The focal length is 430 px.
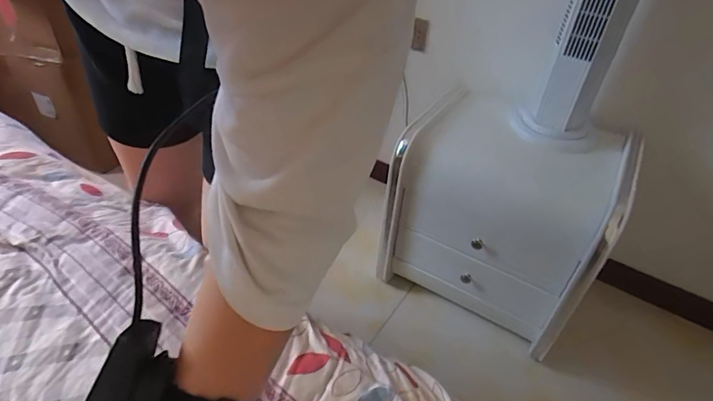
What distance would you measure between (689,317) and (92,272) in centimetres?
140.7

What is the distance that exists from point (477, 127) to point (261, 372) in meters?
0.896

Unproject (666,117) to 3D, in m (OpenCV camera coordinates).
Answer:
(0.887, -0.238, 1.219)

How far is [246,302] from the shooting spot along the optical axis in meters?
0.250

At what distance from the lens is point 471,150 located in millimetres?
1030

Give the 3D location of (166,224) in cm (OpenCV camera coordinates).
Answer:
(-26.9, 3.4, 60.4)

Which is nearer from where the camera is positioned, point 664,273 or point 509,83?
point 509,83

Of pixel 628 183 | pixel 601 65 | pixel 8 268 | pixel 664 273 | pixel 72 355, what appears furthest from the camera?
pixel 664 273

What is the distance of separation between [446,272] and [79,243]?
76.7 cm

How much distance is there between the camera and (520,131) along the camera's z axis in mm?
998

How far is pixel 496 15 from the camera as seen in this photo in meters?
1.039

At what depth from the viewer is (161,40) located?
1.521 ft

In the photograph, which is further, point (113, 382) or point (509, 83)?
point (509, 83)

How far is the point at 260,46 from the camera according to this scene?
19.0 cm

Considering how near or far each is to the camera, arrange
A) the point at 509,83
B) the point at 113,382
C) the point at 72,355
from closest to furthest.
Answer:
the point at 113,382 < the point at 72,355 < the point at 509,83

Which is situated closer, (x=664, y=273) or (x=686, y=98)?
(x=686, y=98)

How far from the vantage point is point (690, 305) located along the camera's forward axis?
3.809ft

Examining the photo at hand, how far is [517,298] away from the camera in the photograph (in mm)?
955

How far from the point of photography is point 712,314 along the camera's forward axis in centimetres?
112.8

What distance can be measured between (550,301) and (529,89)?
0.480 m

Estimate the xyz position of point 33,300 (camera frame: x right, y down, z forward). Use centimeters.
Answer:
(-37.0, 11.4, 48.7)

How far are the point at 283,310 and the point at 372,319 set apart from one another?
3.139 ft

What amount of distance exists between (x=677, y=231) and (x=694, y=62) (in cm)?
48.3
